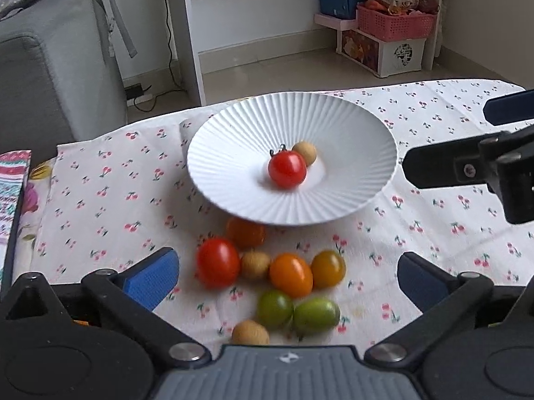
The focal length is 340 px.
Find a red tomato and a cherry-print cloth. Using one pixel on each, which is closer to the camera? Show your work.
Red tomato: pixel (218, 260), depth ≈ 25.8 cm
Cherry-print cloth: pixel (124, 196), depth ≈ 35.5 cm
Compare the depths: 25.8 < 35.5
Closer: red tomato
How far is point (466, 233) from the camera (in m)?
0.304
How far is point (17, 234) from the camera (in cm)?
30.6
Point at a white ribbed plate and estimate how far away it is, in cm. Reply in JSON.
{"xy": [228, 155], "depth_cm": 36.4}
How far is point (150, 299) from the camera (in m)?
0.113
